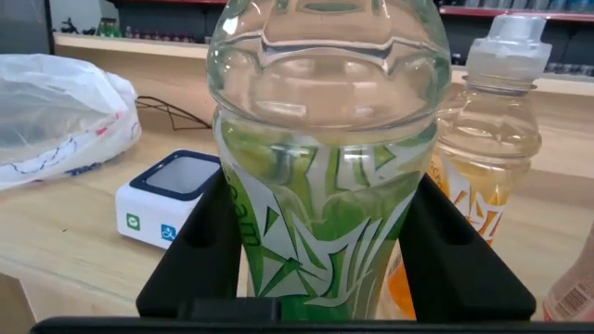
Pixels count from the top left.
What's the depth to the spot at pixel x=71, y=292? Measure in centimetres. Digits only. 28.3
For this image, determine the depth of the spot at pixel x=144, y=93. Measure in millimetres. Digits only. 779
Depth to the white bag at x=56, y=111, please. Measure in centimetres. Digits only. 59.3
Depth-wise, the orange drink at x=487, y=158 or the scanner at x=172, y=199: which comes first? orange drink
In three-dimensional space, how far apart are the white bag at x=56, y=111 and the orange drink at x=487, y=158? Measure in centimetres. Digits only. 72.7
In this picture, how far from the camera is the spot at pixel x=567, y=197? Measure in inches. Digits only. 18.5
